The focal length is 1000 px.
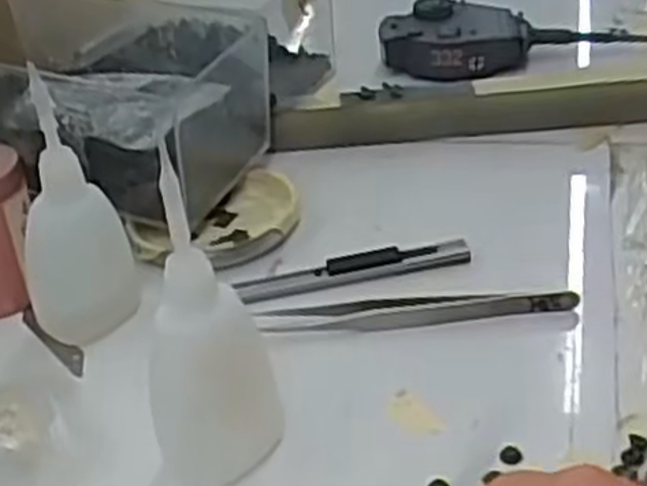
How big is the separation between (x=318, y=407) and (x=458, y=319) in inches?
2.80

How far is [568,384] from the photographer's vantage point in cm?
36.6

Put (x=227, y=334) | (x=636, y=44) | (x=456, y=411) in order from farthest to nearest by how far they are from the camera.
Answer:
(x=636, y=44)
(x=456, y=411)
(x=227, y=334)

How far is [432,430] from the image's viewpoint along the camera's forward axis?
0.356 metres

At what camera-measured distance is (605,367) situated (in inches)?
14.75

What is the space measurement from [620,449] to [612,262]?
107 millimetres

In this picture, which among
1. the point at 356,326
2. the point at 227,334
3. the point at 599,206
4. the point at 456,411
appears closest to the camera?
the point at 227,334

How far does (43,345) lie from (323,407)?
0.126 m

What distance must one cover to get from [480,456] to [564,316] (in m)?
0.082

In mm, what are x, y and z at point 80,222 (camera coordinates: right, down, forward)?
(-98, -8, 403)

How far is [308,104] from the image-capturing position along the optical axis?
0.520m

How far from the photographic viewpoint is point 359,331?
40.1 cm

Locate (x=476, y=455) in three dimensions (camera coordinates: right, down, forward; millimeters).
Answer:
(51, 71, 343)

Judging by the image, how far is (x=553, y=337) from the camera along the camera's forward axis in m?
0.390

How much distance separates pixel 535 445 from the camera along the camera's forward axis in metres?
0.346

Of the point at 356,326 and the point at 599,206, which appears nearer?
the point at 356,326

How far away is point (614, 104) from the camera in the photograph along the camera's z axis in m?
0.516

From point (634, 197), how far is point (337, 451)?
0.198 metres

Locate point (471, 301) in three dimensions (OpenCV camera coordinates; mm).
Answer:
(58, 23, 400)

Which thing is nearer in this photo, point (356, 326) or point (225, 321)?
point (225, 321)

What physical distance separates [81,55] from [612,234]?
0.332m

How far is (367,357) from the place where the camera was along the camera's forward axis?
0.390m

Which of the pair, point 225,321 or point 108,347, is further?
point 108,347
